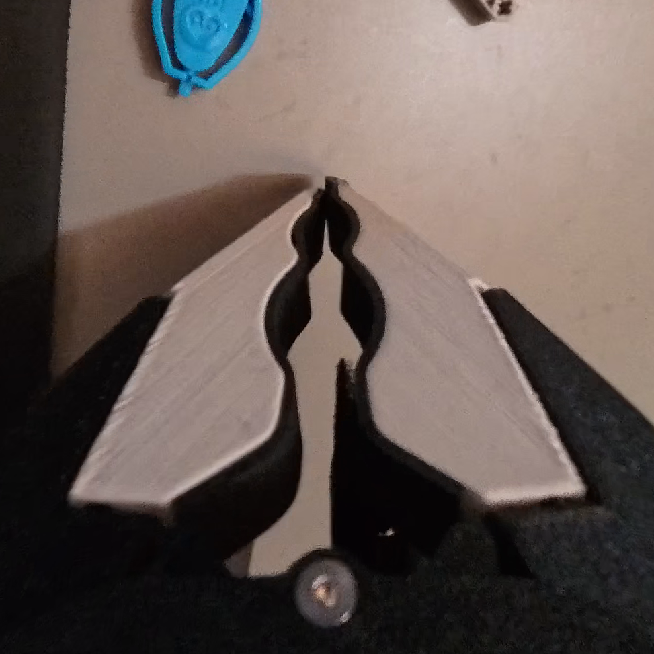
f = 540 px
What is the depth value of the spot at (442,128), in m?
Looks like 0.159 meters.
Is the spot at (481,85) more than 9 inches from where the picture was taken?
nope
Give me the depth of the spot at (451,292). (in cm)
It's about 9.6 centimeters away.
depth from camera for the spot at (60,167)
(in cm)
13.6 centimeters.
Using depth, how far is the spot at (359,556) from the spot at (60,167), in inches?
They're about 6.4 inches apart.
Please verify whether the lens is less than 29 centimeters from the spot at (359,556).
yep
